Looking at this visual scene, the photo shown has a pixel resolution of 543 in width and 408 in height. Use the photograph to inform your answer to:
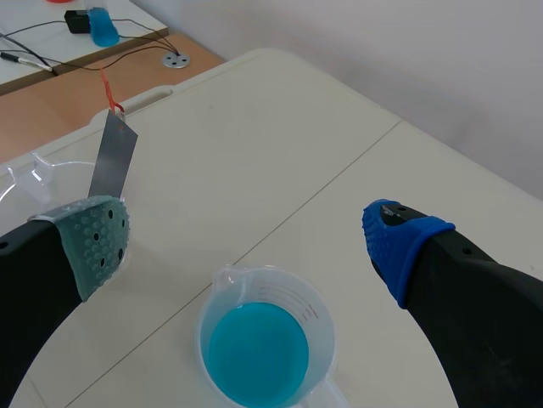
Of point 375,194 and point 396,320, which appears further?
point 375,194

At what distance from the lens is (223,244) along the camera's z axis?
340 mm

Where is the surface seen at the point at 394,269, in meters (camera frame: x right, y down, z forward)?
(0.035, 0.021, 0.100)

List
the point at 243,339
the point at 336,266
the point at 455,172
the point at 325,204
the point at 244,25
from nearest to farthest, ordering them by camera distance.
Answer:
the point at 243,339 → the point at 336,266 → the point at 325,204 → the point at 455,172 → the point at 244,25

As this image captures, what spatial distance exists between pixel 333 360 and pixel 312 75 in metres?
0.444

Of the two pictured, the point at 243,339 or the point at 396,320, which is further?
the point at 396,320

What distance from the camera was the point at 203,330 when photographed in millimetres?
226

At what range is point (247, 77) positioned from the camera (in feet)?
1.670

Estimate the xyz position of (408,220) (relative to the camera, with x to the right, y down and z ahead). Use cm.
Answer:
(3.8, 0.5, 9.7)

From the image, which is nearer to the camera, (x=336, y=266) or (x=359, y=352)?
(x=359, y=352)

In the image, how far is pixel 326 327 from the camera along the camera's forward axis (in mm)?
230

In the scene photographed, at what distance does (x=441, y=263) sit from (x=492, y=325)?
0.018m

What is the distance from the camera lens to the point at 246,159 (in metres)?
0.414

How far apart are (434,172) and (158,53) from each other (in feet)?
2.589

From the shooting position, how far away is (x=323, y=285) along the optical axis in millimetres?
325

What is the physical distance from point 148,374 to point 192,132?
0.284m

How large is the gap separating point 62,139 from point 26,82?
0.547 m

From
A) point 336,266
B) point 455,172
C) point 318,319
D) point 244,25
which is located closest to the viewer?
point 318,319

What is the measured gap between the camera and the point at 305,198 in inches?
15.17

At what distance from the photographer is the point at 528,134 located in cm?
51.3

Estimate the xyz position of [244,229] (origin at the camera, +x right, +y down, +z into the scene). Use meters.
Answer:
(-0.034, 0.030, 0.353)

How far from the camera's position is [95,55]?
855 mm

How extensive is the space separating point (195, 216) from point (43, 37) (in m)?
0.855
